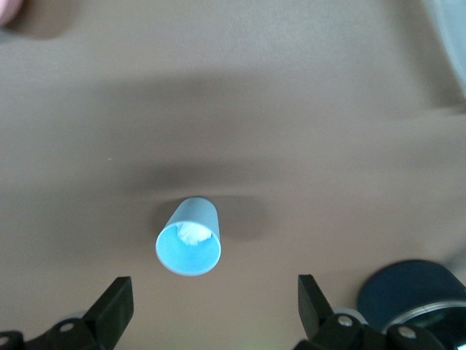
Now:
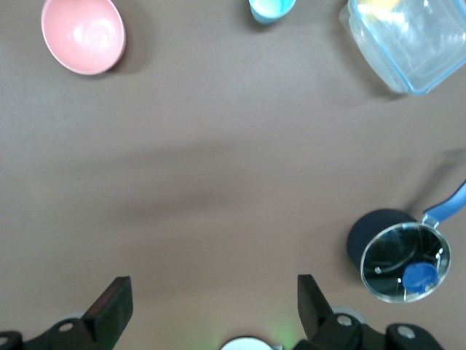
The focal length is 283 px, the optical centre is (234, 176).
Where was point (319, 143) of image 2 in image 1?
[339, 168]
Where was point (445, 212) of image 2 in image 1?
out of view
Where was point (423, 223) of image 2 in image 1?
out of view
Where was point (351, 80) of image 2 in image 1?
[405, 77]
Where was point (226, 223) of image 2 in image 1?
hidden
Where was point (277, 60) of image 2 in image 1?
[289, 32]
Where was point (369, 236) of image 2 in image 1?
[396, 306]
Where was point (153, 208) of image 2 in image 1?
[95, 237]
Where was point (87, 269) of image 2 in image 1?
[9, 302]
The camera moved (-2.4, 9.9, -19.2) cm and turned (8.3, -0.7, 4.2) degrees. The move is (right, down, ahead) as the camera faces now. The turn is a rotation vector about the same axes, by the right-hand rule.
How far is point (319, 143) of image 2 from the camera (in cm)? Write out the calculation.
In image 1: (339, 168)
Lens distortion: small
With the camera's turn undone = (339, 168) rotated by (-8.3, 0.7, -4.2) degrees = (344, 201)
Shift in y = 201 - 143 = 58 px
Pixels from centre = 201 - 176 = 25 px
Depth = (focal length * move down - pixels from centre * move ahead) / shift = (283 * 9.9 - 25 * (-19.2)) / 58 = (2801.7 - (-480)) / 58 = 3281.7 / 58 = 56.6 cm
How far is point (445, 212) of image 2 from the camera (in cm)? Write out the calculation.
In image 1: out of view, so can't triangulate
Depth ~ 51.0 cm
